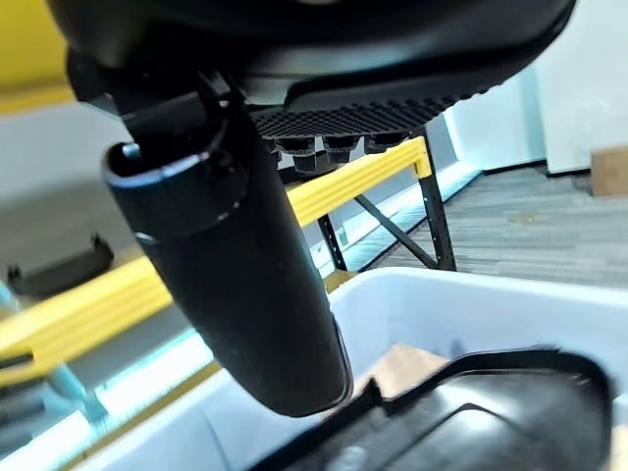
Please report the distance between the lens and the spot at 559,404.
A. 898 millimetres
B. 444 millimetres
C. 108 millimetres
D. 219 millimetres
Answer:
D
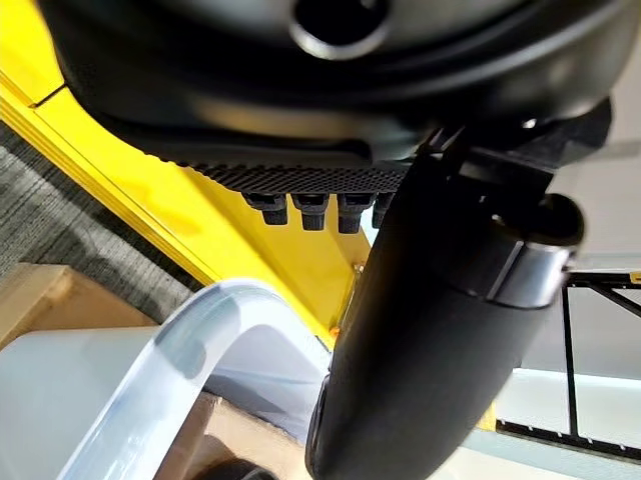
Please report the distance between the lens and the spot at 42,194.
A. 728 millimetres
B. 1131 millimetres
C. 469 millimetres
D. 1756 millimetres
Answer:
C
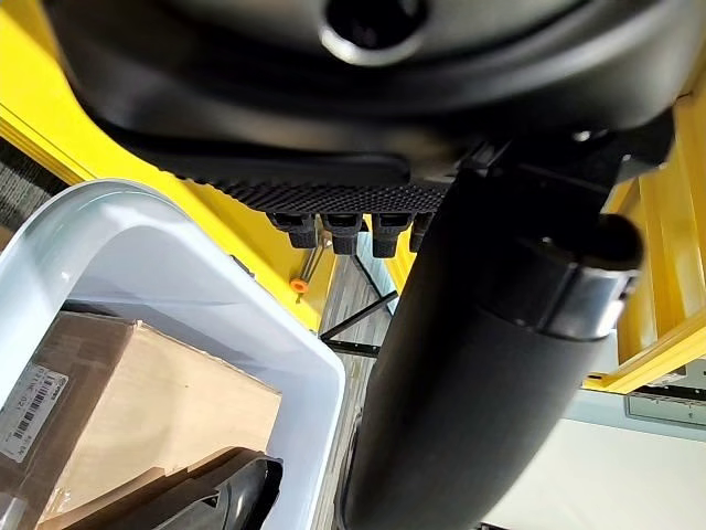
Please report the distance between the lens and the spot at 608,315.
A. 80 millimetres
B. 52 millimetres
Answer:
B
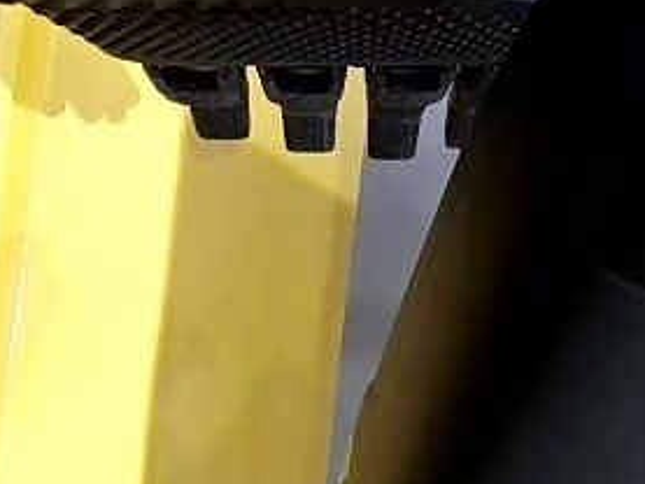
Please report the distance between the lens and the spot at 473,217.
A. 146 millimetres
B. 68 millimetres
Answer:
B
